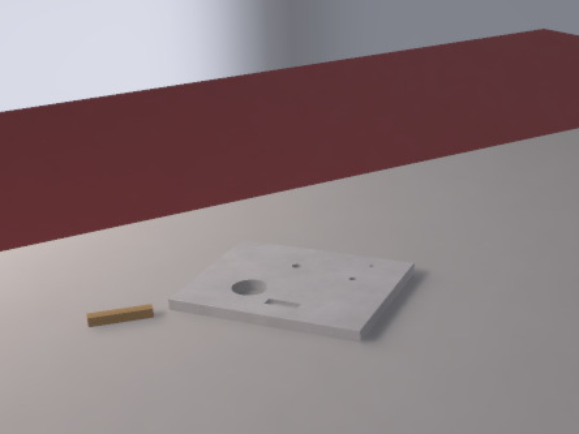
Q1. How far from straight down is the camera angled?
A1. Roughly 69°.

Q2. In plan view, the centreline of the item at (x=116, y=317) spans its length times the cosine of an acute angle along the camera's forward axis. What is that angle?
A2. Roughly 75°.

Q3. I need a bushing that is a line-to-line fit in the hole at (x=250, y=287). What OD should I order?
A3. Roughly 0.038 m.

